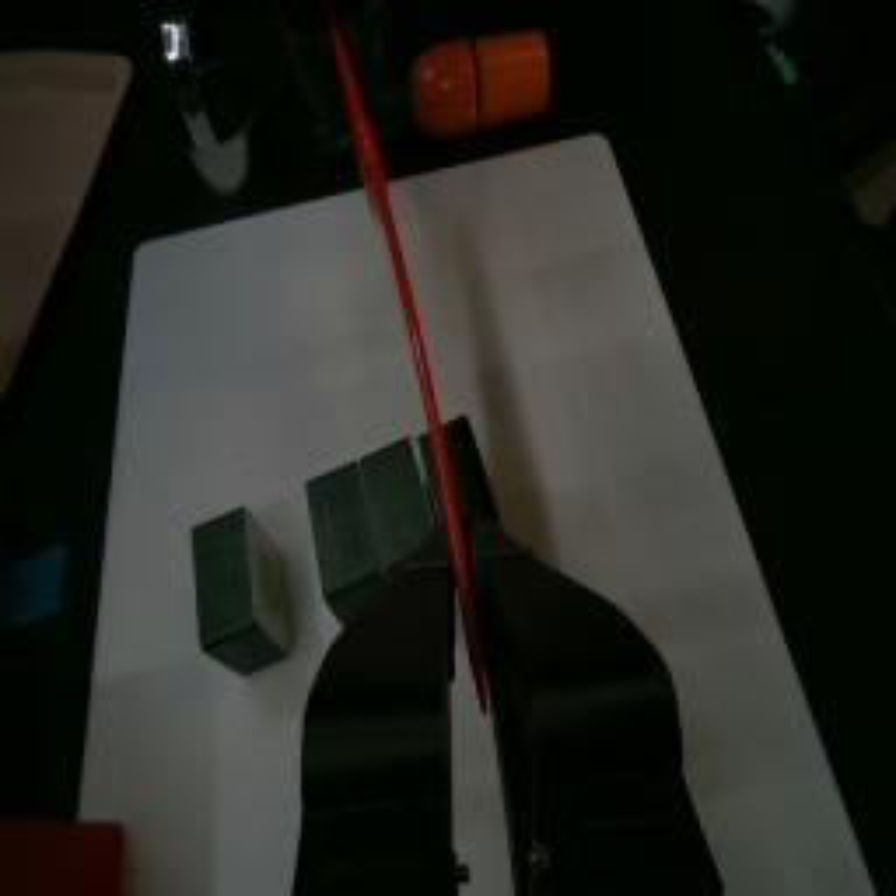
Give the position of the single dark green slice in the camera frame (x right, y down, z forward), in cm. -> (-6.5, 3.0, 16.7)
Where in 3D space is the rounded orange toy, relative to the camera? Use the camera axes x right, y down, z forward and give the answer in cm. -> (1.8, -13.1, 24.2)
